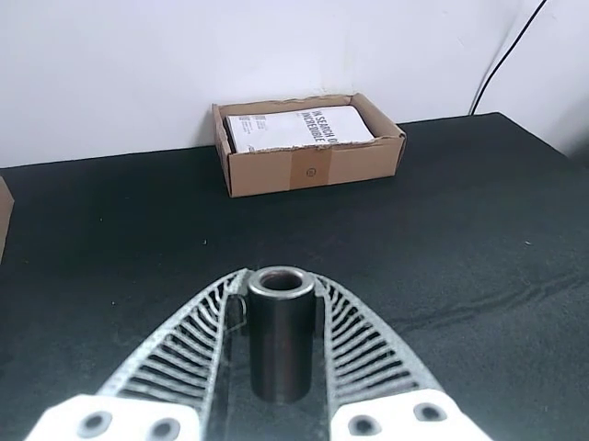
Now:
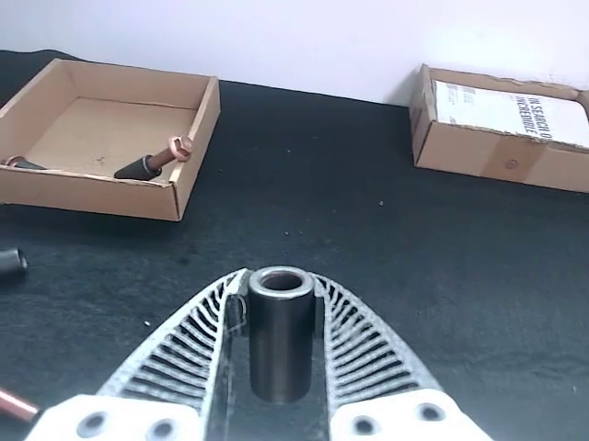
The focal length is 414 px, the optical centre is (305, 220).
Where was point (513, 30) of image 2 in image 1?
[278, 59]
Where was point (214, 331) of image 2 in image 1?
on the gripper
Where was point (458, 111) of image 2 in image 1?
[255, 138]
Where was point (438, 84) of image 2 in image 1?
[231, 118]
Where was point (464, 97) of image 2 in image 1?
[257, 125]
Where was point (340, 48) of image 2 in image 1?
[127, 107]
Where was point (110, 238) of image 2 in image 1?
out of view
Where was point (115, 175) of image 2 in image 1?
out of view
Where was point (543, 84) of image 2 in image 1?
[320, 97]
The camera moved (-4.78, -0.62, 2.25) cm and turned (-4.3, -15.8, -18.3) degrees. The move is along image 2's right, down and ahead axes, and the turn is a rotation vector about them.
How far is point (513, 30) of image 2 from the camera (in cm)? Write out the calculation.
Match in image 1: (278, 59)
Lens distortion: small
Without the rotation = (278, 59) rotated by (4.3, 15.8, 18.3) degrees = (454, 34)
Disparity in x = 454 - 513 = -59 px
Pixels from centre = 454 - 305 = 149 px
Depth = (focal length * move right - pixels from centre * move ahead) / disparity = (414 * (-4.78) - 149 * 2.25) / (-59) = (-1978.92 - 335.25) / (-59) = -2314.17 / (-59) = 39.2 cm
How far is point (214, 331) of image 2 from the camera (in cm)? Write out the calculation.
Match in image 1: it moves with the camera, so can't triangulate
Depth by eye: about 10.2 cm
